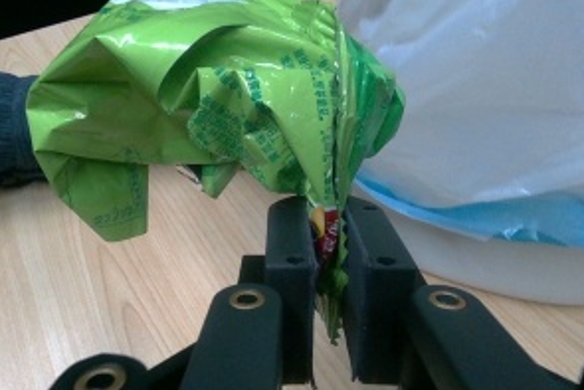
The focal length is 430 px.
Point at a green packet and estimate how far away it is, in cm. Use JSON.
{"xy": [212, 76], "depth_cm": 9.0}
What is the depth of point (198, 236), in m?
0.285
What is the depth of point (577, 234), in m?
0.162
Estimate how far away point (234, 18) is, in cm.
9.3
